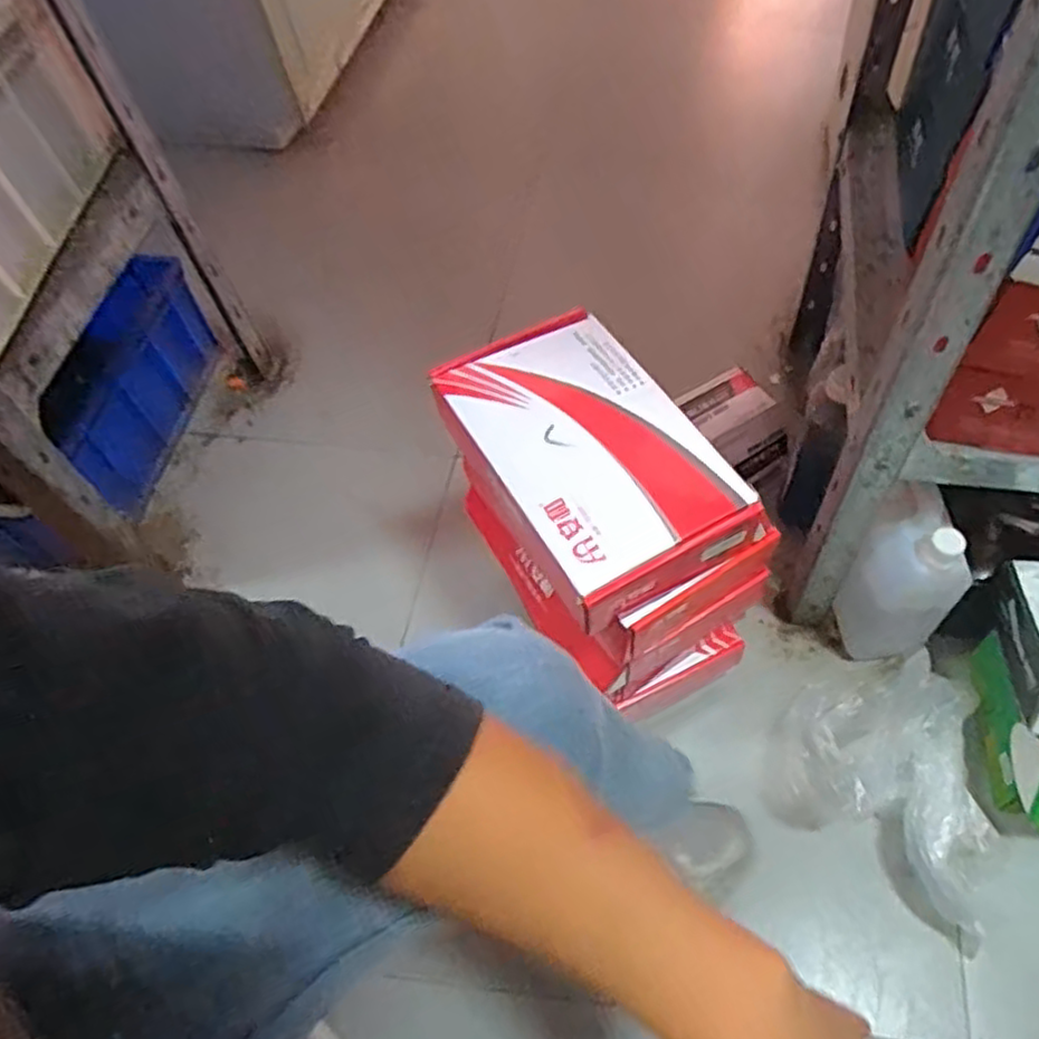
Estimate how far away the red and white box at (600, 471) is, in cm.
60.7
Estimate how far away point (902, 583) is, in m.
0.703
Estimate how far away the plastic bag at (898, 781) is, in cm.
73.7
